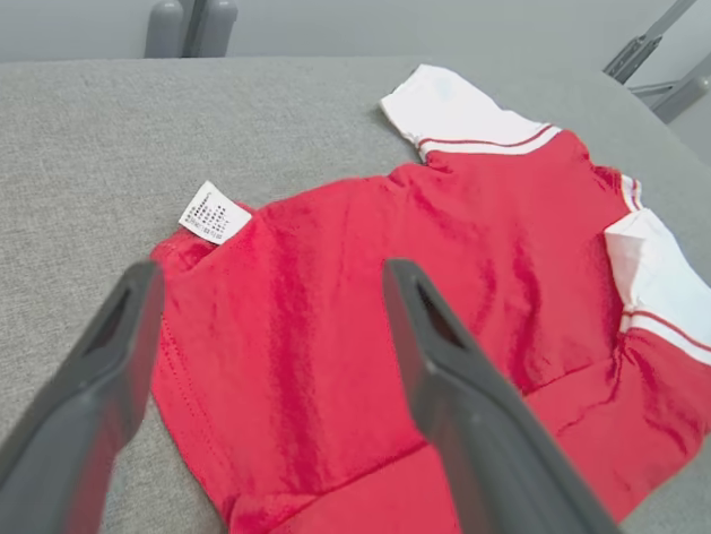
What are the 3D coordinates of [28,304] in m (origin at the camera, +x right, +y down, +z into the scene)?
(-0.142, 0.017, 0.225)

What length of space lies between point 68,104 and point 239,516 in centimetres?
24.9

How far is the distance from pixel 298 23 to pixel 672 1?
82.4cm

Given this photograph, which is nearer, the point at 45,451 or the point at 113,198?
the point at 45,451

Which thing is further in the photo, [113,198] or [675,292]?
[675,292]

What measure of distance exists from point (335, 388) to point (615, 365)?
0.17 metres

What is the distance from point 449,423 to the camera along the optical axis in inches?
3.16

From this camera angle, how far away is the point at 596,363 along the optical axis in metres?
0.32

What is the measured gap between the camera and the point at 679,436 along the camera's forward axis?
0.32 m

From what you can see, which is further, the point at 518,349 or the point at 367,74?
the point at 367,74

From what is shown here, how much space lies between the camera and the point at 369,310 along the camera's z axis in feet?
0.93

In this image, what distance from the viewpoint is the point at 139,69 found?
35.5 centimetres

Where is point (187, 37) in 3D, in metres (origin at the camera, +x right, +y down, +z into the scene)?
(-0.211, -0.289, 0.660)

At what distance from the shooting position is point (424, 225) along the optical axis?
33.7 centimetres

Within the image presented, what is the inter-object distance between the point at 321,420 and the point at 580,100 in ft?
1.62

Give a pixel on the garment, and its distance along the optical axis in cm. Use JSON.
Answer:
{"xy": [356, 349], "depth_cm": 26.6}

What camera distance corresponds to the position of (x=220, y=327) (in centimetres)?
24.7

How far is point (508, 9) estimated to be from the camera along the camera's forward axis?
92.0 cm
